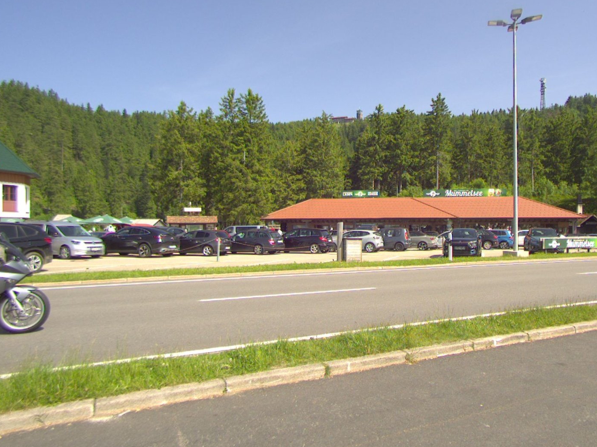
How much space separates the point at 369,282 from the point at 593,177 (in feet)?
193

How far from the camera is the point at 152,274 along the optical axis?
11.7 m

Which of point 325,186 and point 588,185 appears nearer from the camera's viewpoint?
point 588,185

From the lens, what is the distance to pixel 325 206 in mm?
57710

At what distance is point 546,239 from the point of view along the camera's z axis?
1962 centimetres

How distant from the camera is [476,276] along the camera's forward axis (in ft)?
37.6

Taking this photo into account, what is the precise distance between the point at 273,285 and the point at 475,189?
174 ft

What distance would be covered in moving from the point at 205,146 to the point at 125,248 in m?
44.9

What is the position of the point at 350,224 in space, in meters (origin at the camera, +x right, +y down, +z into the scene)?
(7.92, 0.17, 63.43)

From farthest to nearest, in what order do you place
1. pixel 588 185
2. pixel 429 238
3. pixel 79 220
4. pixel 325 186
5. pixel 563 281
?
pixel 325 186 → pixel 588 185 → pixel 79 220 → pixel 429 238 → pixel 563 281

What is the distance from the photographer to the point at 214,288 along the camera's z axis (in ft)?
31.7

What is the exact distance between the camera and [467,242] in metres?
19.4

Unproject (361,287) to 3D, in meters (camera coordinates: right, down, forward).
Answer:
(1.43, 1.40, 9.53)

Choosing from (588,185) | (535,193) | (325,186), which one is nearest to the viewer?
(588,185)

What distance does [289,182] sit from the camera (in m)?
78.6

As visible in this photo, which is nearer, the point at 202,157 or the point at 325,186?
the point at 202,157

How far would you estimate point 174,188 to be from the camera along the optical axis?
2501 inches

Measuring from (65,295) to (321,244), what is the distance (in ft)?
58.6

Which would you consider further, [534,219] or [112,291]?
[534,219]

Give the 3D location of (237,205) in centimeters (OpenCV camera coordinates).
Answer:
(-807, -232, 5716)

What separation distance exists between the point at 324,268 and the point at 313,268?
0.34 meters

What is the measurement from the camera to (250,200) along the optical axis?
2302 inches

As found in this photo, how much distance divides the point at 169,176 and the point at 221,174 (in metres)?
6.90
